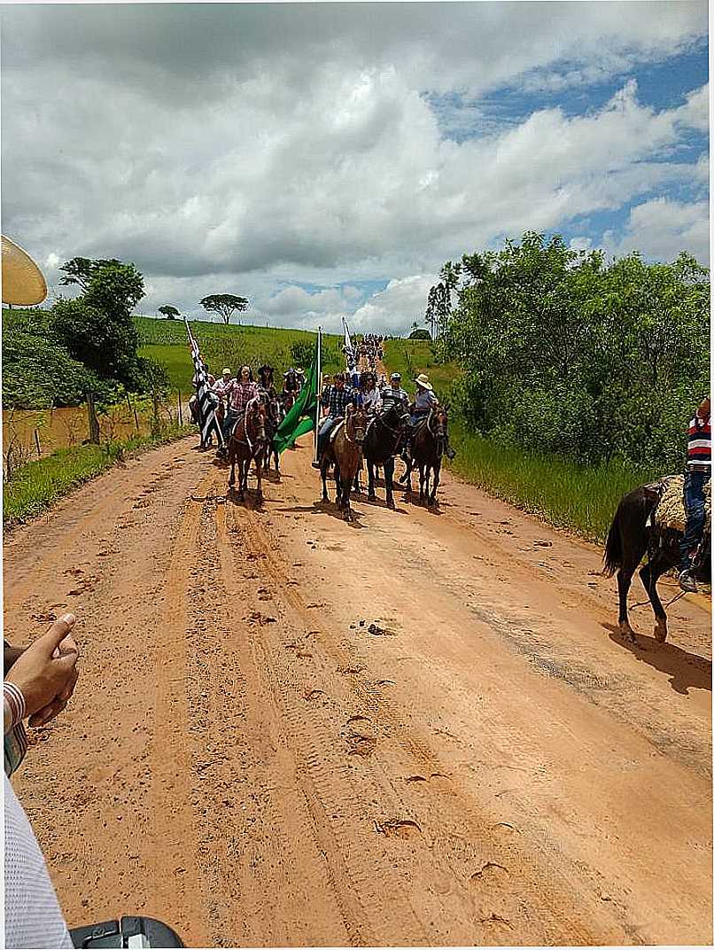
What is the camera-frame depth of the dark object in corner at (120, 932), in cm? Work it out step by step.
Edges: (70, 936), (176, 932)
True size across the line of sight ~ 25.1 cm
Size in pixels = sqrt((176 - 70)**2 + (936 - 932)**2) = 106 px
Focal length ~ 700 px
Depth = focal length * true size / size in pixels = 700 * 25.1 / 106 = 165.8 cm
